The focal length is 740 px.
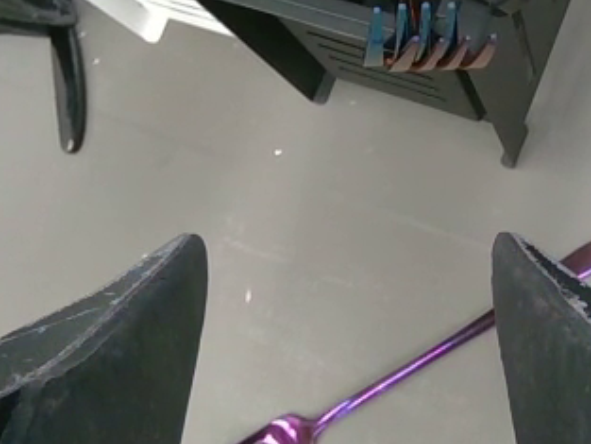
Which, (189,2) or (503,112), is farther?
(189,2)

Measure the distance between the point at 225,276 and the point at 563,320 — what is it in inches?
11.24

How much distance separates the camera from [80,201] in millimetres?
413

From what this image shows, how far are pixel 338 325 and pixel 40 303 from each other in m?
0.167

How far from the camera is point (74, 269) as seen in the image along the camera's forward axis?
40.7 cm

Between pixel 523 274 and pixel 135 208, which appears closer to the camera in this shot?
pixel 523 274

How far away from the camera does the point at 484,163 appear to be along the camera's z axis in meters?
0.334

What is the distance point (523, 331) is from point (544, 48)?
0.696 ft

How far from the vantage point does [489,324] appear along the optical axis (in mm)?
322

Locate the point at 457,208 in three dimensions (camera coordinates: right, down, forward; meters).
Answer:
(0.075, -0.006, 0.336)

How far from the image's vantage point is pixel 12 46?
1.477 ft

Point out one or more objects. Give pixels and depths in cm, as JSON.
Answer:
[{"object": "purple fork", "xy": [289, 441], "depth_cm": 34.5}]

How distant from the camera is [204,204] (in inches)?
15.13

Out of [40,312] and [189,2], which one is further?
[40,312]

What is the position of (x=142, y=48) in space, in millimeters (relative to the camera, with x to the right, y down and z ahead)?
(-85, -98, 416)

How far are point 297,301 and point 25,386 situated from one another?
28.2 cm

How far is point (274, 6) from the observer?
0.784ft

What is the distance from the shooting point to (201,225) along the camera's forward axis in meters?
0.383
